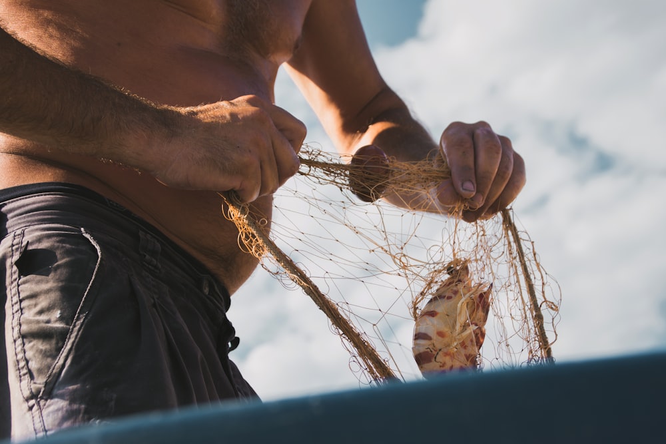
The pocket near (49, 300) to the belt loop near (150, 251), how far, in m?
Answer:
0.142 meters.
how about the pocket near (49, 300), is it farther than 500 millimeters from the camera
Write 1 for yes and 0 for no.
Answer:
1
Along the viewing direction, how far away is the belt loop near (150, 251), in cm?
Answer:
106.1 centimeters.
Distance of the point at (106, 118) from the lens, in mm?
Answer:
990 millimeters.
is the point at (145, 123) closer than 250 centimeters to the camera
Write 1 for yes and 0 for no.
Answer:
1
